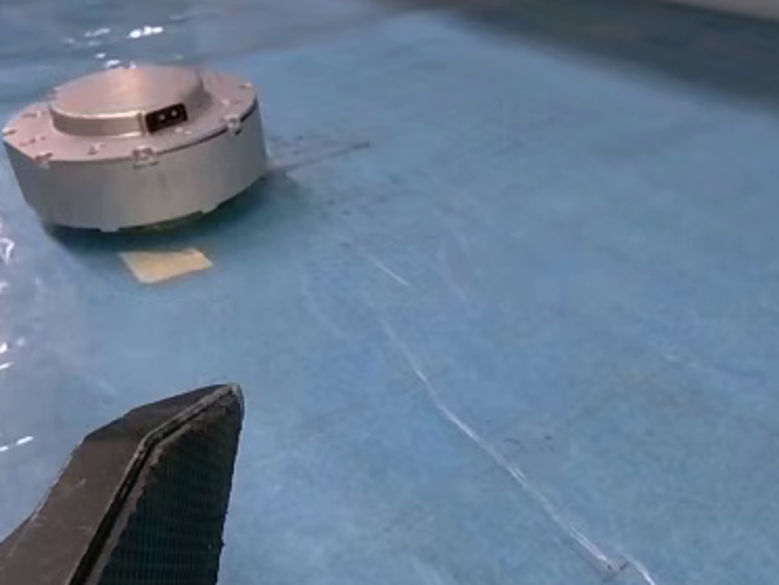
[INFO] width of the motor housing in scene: 93 mm
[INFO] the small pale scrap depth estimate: 289 mm
